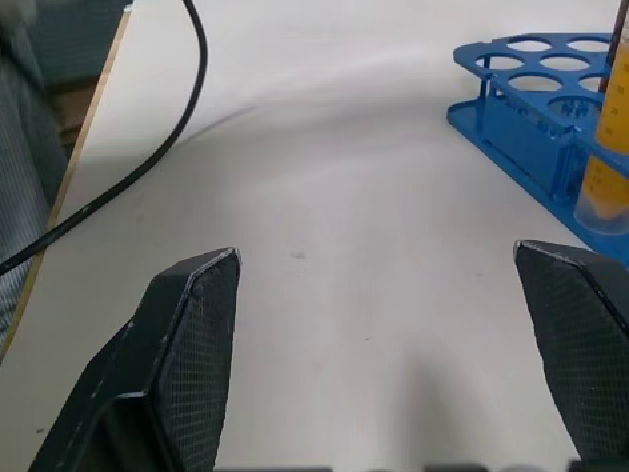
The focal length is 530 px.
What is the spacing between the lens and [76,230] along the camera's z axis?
26.6 centimetres

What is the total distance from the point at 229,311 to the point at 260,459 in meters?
0.08

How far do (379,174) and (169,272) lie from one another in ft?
0.69

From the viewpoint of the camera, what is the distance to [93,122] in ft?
1.21

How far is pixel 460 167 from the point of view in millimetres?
283

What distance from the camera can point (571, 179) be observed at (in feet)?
0.80

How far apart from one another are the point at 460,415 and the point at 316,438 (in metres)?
0.05

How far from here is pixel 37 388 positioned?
190 mm

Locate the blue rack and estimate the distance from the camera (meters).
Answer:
[555, 108], 0.255 meters

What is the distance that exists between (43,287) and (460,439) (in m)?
0.19

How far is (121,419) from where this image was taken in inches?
2.43

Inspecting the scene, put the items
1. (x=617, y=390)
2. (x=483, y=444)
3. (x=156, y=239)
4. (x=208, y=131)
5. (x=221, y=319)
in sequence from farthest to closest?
1. (x=208, y=131)
2. (x=156, y=239)
3. (x=483, y=444)
4. (x=221, y=319)
5. (x=617, y=390)

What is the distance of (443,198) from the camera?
0.26m

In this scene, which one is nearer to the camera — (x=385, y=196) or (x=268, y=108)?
(x=385, y=196)

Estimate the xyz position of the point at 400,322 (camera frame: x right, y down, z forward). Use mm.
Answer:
(32, 32, 197)

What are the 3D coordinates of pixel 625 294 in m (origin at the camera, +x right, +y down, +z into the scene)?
(0.043, 0.008, 0.071)

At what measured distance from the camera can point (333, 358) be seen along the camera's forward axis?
18.6 centimetres

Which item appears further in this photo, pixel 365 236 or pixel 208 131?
pixel 208 131
